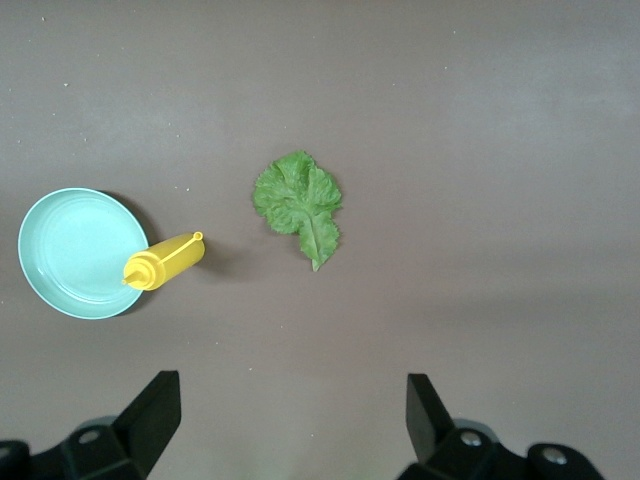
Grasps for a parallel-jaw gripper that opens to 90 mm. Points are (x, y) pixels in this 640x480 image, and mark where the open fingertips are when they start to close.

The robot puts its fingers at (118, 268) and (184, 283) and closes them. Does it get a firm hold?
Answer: Yes

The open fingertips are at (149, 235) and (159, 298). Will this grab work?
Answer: Yes

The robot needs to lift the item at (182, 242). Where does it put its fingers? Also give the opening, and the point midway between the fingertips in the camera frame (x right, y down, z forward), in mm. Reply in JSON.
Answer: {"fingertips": [[138, 242], [167, 291]], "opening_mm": 66, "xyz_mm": [-198, 30, 450]}

